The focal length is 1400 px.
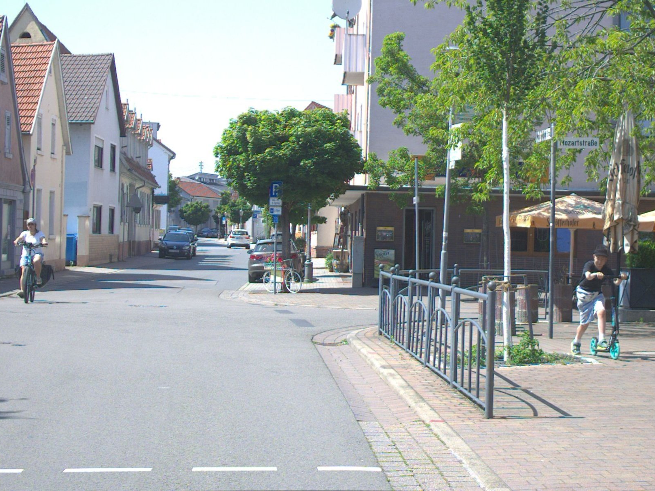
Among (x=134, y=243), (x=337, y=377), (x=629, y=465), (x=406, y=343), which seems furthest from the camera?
(x=134, y=243)

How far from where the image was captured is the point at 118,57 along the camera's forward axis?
60.9m

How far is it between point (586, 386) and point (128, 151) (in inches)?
2091

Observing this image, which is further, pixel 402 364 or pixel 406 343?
pixel 406 343

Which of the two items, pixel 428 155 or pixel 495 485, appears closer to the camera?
pixel 495 485

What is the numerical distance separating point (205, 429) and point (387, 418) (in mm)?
1697

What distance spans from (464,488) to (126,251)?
188 ft

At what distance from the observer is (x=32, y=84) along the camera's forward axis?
4611 cm

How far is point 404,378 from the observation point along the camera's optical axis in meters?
14.0

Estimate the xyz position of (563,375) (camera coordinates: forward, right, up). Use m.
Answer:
(14.07, 2.35, -1.29)

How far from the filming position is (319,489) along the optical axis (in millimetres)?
7918

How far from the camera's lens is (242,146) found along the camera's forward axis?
126 ft

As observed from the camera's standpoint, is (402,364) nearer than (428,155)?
Yes

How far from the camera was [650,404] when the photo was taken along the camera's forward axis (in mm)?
11603

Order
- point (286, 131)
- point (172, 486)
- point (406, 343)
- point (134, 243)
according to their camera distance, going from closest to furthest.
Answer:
point (172, 486)
point (406, 343)
point (286, 131)
point (134, 243)

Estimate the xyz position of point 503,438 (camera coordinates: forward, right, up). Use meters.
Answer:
(9.83, 1.23, -1.34)

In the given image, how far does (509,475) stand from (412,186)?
1106 inches

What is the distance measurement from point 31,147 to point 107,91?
15.8 meters

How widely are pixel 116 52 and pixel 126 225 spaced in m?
8.25

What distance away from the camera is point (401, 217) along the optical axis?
1592 inches

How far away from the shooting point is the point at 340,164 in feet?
122

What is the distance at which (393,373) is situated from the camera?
582 inches

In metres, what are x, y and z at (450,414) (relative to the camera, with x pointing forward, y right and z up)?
(11.20, 0.97, -1.34)
